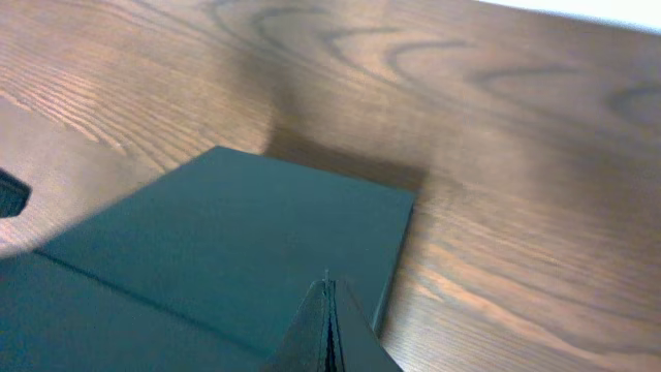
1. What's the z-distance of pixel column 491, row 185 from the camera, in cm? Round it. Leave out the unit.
35
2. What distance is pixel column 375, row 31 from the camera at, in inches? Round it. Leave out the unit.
17
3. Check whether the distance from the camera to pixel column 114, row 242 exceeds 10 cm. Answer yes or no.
Yes
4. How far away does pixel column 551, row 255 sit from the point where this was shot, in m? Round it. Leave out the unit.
0.32
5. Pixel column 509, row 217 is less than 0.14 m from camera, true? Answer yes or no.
No
